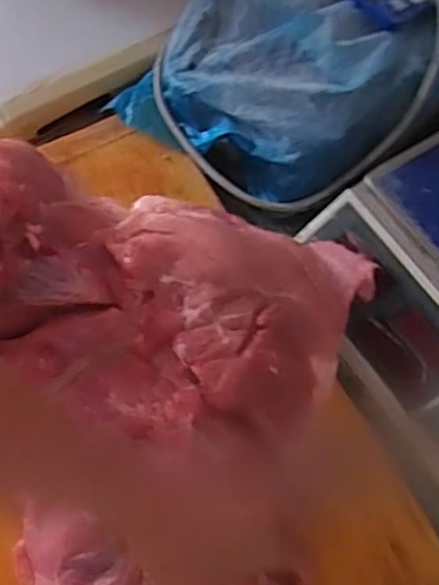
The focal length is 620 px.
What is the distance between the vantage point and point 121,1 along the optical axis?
0.829 meters

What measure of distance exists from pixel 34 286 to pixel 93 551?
0.696 ft

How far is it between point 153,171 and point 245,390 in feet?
0.914

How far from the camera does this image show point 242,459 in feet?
1.499

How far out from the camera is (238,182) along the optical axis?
655 mm

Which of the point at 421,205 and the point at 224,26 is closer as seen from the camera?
the point at 421,205

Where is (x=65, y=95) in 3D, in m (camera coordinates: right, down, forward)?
(-0.170, -0.213, 0.681)

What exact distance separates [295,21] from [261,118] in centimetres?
9.0

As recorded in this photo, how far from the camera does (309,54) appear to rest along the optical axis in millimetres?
605

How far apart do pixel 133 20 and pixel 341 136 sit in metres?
0.402

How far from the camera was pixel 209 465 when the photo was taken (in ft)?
1.489

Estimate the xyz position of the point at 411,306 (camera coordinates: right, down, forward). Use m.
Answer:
(0.167, 0.015, 0.576)

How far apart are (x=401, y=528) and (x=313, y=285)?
0.721 ft

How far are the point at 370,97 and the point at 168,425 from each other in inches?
13.50

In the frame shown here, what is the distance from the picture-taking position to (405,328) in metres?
0.579

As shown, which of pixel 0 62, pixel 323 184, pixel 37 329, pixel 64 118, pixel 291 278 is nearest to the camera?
pixel 37 329

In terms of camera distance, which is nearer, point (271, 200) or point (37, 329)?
point (37, 329)

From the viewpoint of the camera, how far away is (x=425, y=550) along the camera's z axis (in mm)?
523

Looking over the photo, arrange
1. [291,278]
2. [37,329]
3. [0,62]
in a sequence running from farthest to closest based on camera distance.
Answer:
[0,62] → [291,278] → [37,329]

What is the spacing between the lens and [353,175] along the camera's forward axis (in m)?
0.612

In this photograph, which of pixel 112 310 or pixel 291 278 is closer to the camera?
pixel 112 310

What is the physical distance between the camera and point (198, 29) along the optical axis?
2.146 ft

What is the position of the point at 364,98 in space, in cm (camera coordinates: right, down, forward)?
(12.4, -16.8, 58.7)
